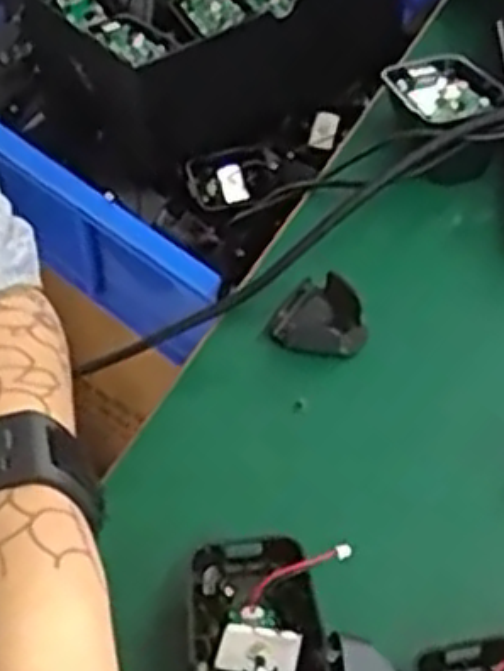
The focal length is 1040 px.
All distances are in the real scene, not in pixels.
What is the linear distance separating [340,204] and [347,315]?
2.70 inches

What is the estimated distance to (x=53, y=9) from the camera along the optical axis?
2.538 feet

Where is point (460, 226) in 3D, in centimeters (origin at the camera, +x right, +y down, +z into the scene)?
(9.8, -5.1, 50.6)

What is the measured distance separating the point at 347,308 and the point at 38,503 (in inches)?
8.01

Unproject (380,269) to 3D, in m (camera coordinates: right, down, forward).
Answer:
(0.059, -0.030, 0.485)

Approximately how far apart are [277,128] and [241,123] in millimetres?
40

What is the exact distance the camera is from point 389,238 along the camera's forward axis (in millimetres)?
498

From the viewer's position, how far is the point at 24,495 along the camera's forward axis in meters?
0.290

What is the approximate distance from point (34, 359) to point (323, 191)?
201 millimetres

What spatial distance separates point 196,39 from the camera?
74.5cm

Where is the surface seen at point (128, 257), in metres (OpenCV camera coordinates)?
(-0.090, -0.056, 0.745)

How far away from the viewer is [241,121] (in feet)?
2.646

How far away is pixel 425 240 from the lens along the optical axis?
50.0 centimetres

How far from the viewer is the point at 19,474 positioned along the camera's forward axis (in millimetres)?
301

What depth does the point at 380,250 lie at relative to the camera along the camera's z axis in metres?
0.493

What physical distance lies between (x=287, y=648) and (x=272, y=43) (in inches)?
20.64

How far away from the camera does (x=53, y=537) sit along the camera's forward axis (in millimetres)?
274
